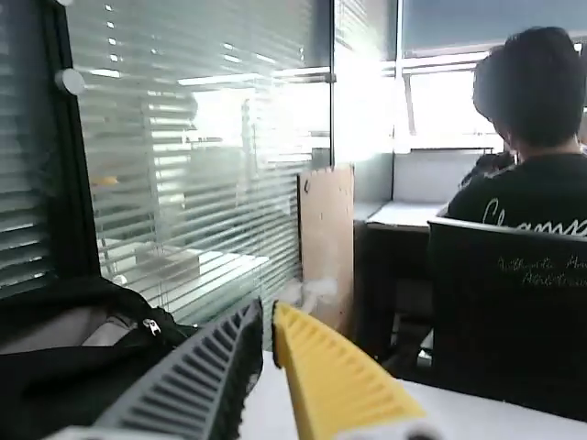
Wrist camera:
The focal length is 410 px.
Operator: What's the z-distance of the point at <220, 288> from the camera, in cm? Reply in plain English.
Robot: Roughly 97.5 cm from the viewpoint.
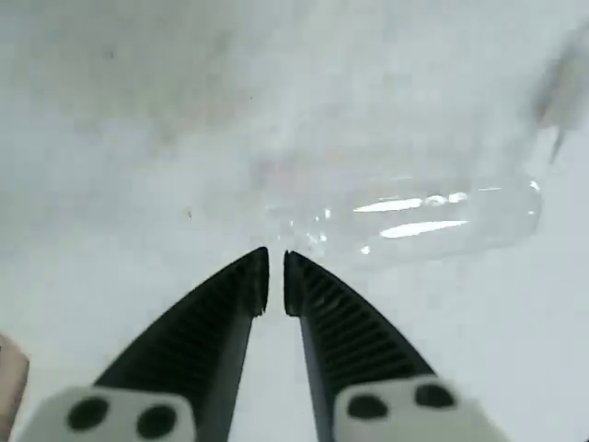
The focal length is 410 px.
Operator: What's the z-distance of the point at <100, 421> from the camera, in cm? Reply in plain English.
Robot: Roughly 7.1 cm from the viewpoint.
